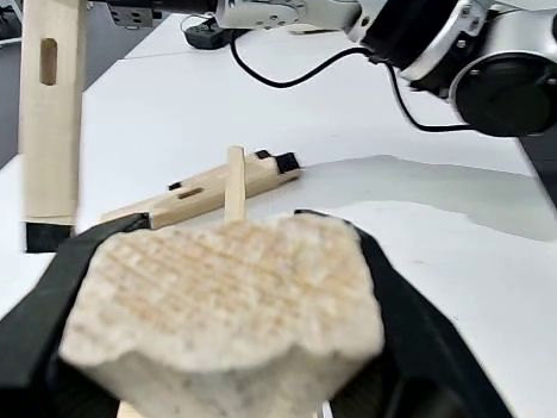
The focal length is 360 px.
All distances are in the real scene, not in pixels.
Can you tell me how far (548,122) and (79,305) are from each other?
1.099 ft

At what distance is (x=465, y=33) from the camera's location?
10.98 inches

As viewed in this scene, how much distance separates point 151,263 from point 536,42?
0.310 m

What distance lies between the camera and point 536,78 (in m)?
0.267

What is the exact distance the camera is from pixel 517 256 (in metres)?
0.301

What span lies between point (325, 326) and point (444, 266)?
27.7 centimetres

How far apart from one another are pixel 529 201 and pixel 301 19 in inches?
9.95

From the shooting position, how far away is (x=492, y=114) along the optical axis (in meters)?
0.292

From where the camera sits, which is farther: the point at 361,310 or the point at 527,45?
the point at 527,45

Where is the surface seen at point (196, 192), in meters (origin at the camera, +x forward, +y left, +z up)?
(0.367, 0.085, 0.017)

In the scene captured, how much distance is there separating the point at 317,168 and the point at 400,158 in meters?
0.089

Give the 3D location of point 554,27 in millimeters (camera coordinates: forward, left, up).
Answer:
(265, -188, 124)

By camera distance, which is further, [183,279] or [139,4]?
[139,4]

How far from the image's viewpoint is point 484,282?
0.287 meters

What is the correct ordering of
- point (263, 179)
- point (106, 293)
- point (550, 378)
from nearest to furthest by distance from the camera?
point (106, 293)
point (550, 378)
point (263, 179)

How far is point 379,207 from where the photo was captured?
35.8 cm

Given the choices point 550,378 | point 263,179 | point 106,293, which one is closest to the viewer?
point 106,293

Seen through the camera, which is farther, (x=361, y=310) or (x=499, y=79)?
(x=499, y=79)

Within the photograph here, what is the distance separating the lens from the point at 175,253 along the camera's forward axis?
6.3 centimetres

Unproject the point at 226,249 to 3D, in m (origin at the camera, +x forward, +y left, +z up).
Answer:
(0.064, 0.009, -0.007)

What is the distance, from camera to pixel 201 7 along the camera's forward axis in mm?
263

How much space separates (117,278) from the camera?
60mm
